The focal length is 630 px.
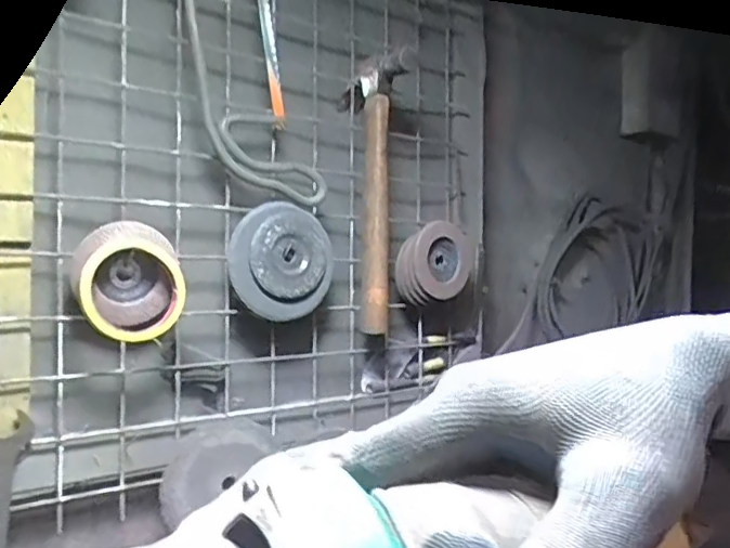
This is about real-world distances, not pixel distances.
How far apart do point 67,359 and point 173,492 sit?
6.51 inches

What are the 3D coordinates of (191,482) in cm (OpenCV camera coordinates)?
(-17.2, 20.6, 62.6)

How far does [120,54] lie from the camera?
0.597 m

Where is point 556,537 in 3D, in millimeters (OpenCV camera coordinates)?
(54, 75, 180)

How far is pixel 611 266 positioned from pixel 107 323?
3.003ft

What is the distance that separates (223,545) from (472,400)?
9.1 centimetres

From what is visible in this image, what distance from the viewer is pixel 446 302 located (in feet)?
2.576

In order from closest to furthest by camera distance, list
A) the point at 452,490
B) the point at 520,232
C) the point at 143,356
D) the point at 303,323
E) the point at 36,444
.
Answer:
the point at 452,490 → the point at 36,444 → the point at 143,356 → the point at 303,323 → the point at 520,232

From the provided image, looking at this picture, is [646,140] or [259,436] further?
[646,140]

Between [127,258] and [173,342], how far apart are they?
102mm

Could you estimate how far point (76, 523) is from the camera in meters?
0.610

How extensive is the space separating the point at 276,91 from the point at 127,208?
198mm

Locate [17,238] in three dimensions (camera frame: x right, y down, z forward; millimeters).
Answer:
(-300, -30, 547)

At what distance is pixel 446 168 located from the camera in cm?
83.8

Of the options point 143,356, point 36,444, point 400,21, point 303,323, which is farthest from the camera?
point 400,21

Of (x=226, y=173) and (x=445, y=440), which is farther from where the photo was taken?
(x=226, y=173)

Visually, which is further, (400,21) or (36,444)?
(400,21)

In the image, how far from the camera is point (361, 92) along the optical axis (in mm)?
735

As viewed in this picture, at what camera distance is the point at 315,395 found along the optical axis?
2.381 feet

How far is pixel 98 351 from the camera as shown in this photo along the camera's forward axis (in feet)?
1.943

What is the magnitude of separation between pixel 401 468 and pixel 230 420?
480 millimetres

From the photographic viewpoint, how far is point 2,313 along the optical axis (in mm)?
543

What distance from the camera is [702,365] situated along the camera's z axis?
234mm
